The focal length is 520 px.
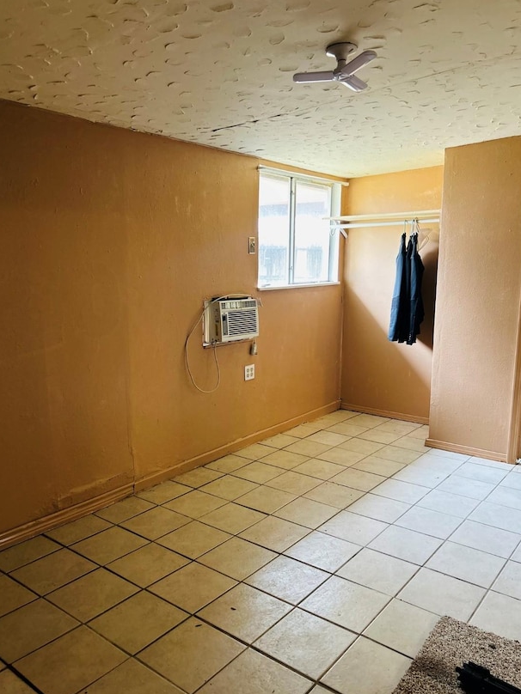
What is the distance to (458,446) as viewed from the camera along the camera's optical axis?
12.5 feet

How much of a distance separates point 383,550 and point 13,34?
2.55 meters

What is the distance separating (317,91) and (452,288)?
6.31ft

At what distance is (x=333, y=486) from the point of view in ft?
10.5

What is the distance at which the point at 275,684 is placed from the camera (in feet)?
5.49

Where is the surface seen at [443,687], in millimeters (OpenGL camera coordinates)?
(581, -1083, -1640)

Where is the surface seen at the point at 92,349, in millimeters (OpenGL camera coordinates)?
(-909, -12, -2827)

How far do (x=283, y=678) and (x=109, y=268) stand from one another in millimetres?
2123

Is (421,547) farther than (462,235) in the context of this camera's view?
No

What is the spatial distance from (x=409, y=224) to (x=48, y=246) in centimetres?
295

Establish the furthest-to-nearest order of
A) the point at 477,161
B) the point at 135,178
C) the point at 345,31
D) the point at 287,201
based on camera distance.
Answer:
the point at 287,201, the point at 477,161, the point at 135,178, the point at 345,31

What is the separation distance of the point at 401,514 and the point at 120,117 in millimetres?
2576

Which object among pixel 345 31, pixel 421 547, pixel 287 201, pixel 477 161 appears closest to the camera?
pixel 345 31

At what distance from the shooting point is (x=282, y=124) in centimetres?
294

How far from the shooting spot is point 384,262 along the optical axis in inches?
181

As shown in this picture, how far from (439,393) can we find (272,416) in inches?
51.4

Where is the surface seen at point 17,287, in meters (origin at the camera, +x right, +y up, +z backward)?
(-1.14, 0.28, -2.46)

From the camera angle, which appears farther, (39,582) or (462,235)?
(462,235)

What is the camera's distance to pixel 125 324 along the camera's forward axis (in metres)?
2.98

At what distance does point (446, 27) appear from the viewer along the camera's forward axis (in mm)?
1752

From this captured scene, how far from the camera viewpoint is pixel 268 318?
4.08m

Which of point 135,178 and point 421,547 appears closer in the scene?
point 421,547

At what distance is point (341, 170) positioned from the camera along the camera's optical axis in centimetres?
436
